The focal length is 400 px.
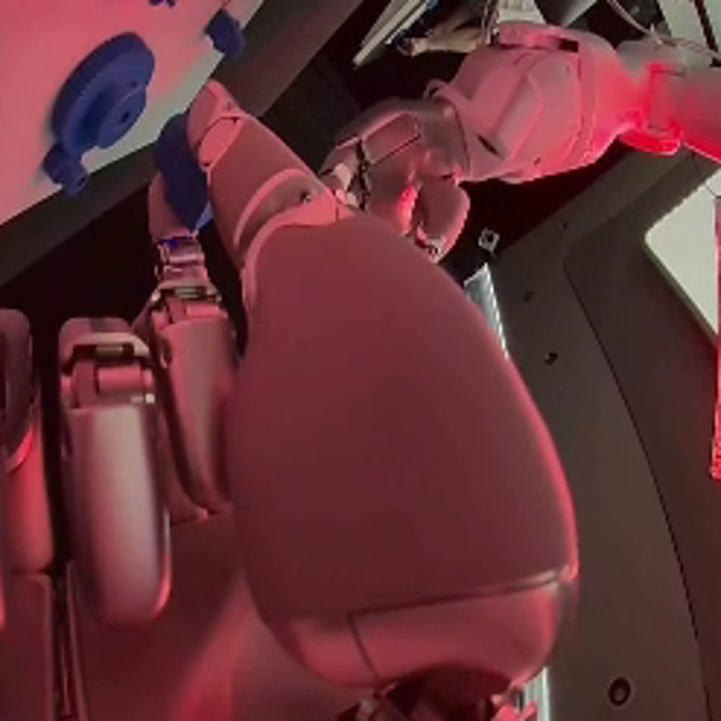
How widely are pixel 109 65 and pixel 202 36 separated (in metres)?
0.10

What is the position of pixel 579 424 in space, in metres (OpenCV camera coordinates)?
(1.065, 0.272, 1.810)

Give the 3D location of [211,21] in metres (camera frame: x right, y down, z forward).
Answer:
(-0.088, -0.171, 0.195)

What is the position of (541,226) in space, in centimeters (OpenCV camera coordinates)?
(143.6, -77.3, 288.1)

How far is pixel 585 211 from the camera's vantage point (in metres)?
2.56

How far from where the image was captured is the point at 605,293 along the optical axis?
208.7 centimetres

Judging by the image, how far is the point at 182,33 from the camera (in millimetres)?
179

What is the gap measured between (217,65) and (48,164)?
7.16 inches

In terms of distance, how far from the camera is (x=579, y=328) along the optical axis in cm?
211.3

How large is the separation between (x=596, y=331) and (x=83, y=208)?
91.41 inches

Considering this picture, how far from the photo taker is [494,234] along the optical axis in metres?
3.10

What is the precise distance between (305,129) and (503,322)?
1738 millimetres

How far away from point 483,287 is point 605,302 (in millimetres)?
1110

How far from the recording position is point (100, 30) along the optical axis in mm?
114

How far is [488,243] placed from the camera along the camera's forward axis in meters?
3.14

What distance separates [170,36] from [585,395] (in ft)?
6.96

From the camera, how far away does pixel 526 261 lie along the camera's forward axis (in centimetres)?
280.5

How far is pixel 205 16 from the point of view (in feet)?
0.60
